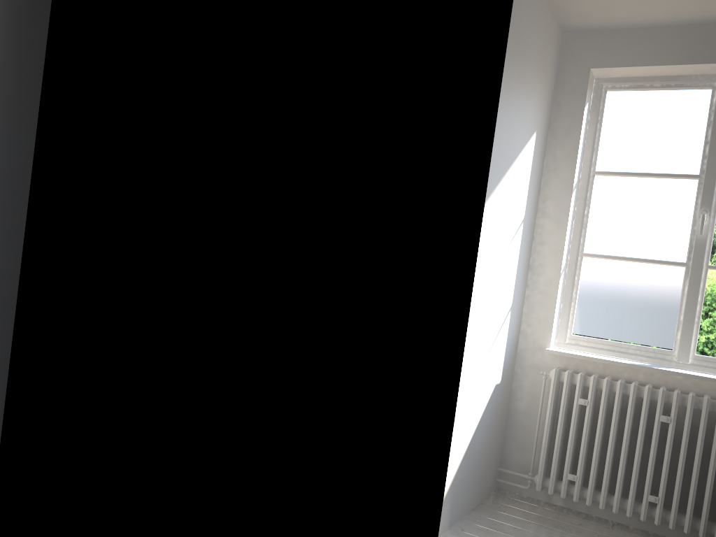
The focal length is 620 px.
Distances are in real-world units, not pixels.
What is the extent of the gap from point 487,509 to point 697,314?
149 centimetres

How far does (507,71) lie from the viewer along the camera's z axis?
269 centimetres

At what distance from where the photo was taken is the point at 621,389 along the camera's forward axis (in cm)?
309

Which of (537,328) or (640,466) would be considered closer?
(640,466)

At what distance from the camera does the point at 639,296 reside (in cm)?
338

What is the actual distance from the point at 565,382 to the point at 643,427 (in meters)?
0.42

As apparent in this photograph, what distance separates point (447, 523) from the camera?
280 centimetres

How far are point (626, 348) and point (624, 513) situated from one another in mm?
860

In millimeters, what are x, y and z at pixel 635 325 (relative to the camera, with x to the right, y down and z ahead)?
(1516, 179, 3380)

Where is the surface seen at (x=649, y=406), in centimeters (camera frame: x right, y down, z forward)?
(149, 58, 316)

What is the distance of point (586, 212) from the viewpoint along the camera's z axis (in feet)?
11.5

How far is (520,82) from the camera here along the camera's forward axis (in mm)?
2879

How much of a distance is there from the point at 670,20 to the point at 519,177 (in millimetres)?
1120

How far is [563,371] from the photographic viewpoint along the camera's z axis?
3.37 meters

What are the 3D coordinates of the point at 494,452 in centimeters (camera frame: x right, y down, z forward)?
(74, 86, 336)

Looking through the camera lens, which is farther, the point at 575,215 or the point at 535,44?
the point at 575,215

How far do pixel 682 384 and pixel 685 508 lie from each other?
24.2 inches

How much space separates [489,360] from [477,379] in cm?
17

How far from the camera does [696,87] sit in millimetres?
3263

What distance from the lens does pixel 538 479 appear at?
10.7ft

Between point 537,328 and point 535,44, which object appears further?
point 537,328
